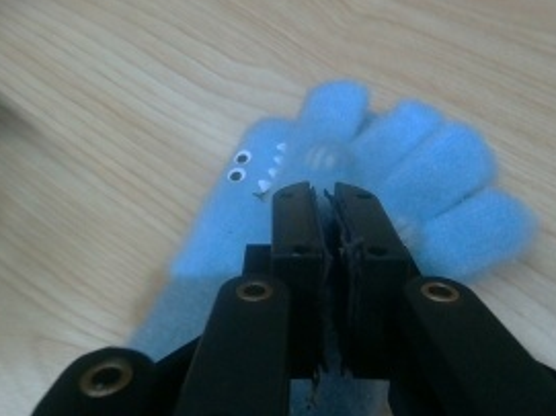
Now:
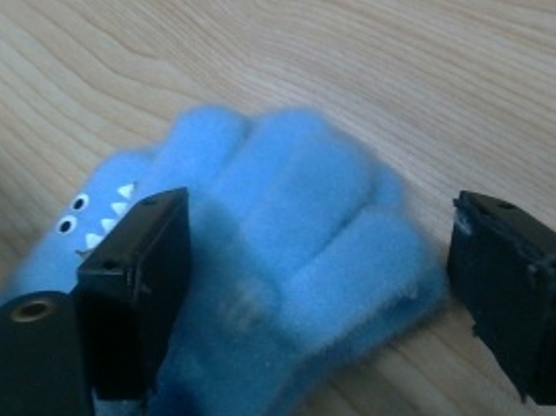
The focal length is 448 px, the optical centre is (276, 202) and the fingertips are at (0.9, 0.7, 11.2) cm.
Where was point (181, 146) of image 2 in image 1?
[320, 111]
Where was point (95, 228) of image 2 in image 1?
[264, 176]
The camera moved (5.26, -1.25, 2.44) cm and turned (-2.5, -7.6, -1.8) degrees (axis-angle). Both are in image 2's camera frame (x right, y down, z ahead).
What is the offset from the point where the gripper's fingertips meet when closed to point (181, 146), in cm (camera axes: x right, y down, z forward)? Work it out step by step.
In image 1: (320, 111)
Lens distortion: small
With the camera's turn undone = (320, 111) rotated by (2.5, 7.6, 1.8) degrees = (385, 91)
Shift in x = 385 − 181 = 204 px
Pixels from centre = 385 − 276 = 109 px
Depth = (focal length × move right − pixels from centre × move ahead) / shift = (448 × 5.26 − 109 × 2.44) / 204 = (2356.48 − 265.96) / 204 = 2090.52 / 204 = 10.2 cm
Right of the camera = (x − centre x) × depth / focal length = (181 − 276) × 10.2 / 448 = -2.2 cm
Down from the camera = (y − centre y) × depth / focal length = (146 − 202) × 10.2 / 448 = -1.3 cm
Offset = (right, down, depth) − fingertips = (-2.2, -1.3, 10.2) − (0.9, 0.7, 11.2) = (-3.1, -2.0, -1.0) cm
Between the fingers? no
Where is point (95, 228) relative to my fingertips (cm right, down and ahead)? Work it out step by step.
In image 1: (264, 176)
Lens distortion: small
With the camera's turn undone = (264, 176) rotated by (2.5, 7.6, 1.8) degrees = (325, 157)
Shift in x = 325 − 95 = 230 px
Pixels from centre = 325 − 276 = 49 px
Depth = (focal length × move right − pixels from centre × move ahead) / shift = (448 × 5.26 − 49 × 2.44) / 230 = (2356.48 − 119.56) / 230 = 2236.92 / 230 = 9.7 cm
Right of the camera = (x − centre x) × depth / focal length = (95 − 276) × 9.7 / 448 = -3.9 cm
Down from the camera = (y − centre y) × depth / focal length = (228 − 202) × 9.7 / 448 = 0.6 cm
Offset = (right, down, depth) − fingertips = (-3.9, 0.6, 9.7) − (0.9, 0.7, 11.2) = (-4.8, -0.1, -1.5) cm
Between the fingers? maybe
